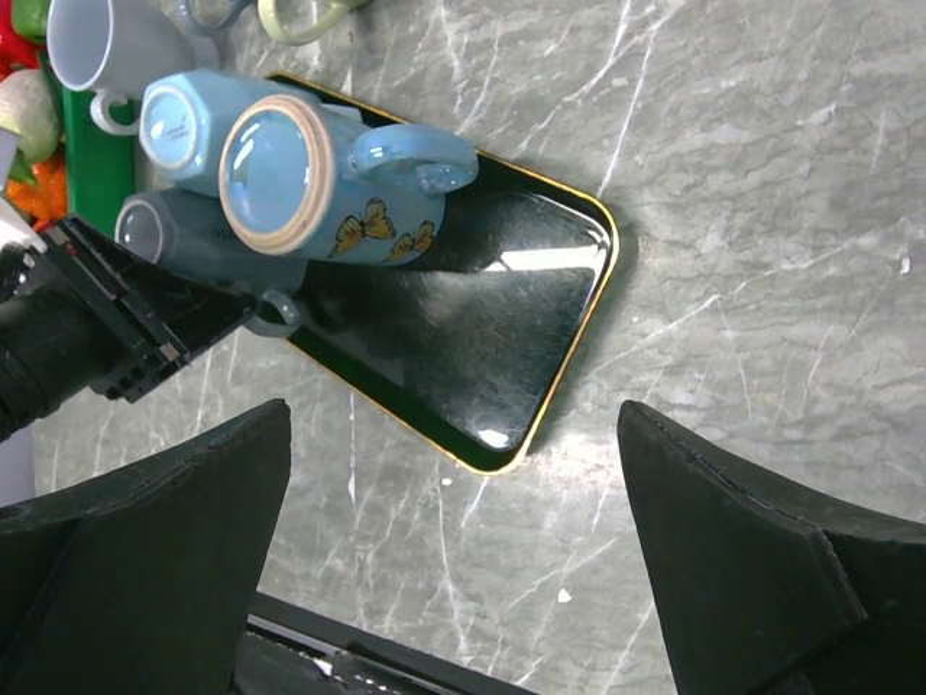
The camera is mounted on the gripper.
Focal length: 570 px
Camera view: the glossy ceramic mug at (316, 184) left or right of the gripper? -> left
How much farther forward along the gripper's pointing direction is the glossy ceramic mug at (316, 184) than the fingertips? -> 16.1 cm
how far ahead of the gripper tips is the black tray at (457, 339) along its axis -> 16.7 cm
